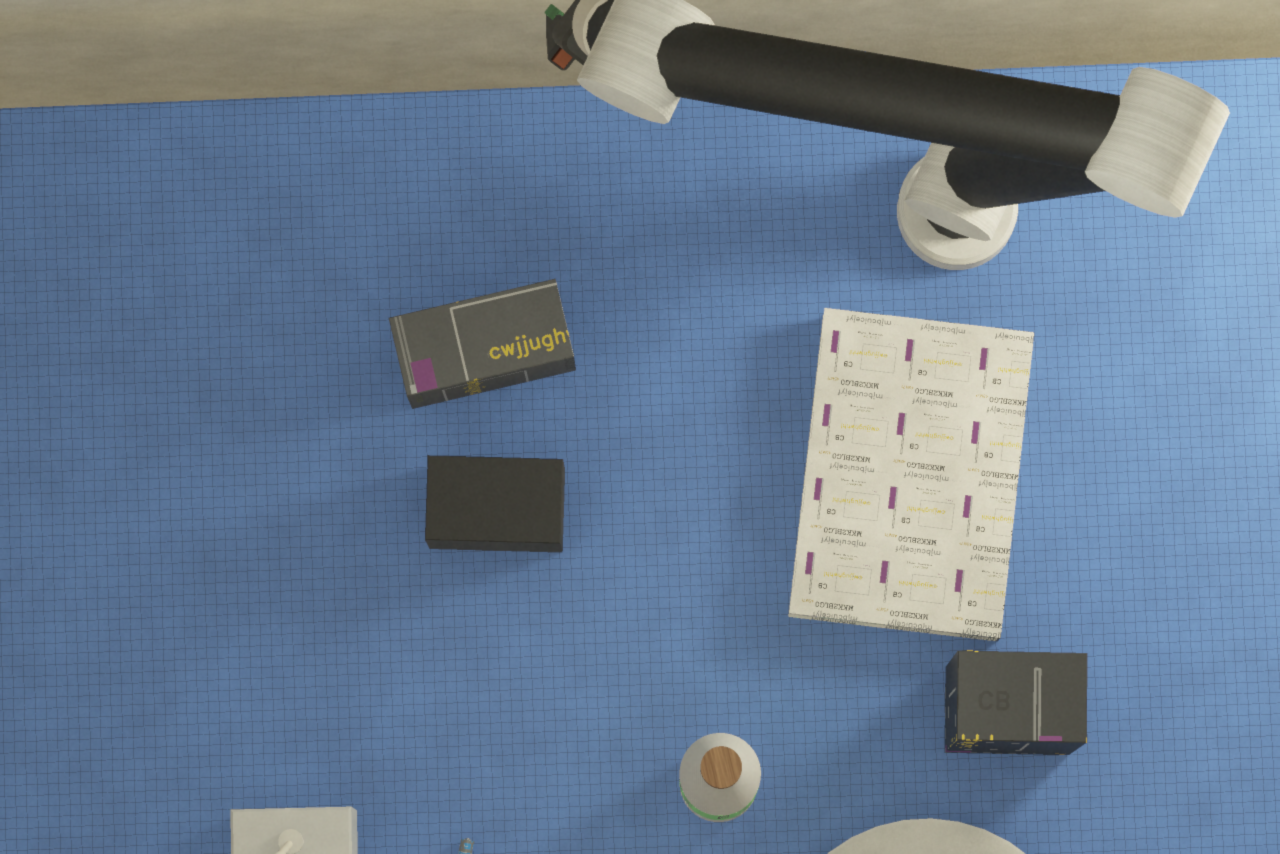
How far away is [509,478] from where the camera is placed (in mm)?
3647

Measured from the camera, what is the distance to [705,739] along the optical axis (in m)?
3.546

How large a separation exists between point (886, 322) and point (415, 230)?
373 millimetres

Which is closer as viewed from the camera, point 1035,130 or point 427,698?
point 1035,130

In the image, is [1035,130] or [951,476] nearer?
[1035,130]

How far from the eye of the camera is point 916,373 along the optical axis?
3691 mm

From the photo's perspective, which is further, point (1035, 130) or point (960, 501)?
point (960, 501)

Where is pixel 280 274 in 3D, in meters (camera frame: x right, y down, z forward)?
(-0.279, -0.118, 3.739)

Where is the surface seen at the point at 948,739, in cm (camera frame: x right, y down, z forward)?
(23.3, 23.6, 363.6)

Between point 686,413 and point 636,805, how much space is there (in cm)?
30.5

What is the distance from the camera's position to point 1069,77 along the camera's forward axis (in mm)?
3754

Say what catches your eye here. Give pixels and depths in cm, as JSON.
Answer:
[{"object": "bottle", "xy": [719, 777], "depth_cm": 345.8}, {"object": "book", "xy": [911, 474], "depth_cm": 368.2}]

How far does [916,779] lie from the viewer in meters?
3.687

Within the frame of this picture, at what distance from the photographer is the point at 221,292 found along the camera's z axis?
3738mm

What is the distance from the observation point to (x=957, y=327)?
3.695 meters

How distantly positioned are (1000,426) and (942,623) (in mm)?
158

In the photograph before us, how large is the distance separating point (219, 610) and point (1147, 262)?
2.512 ft

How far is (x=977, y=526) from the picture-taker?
3.676 m
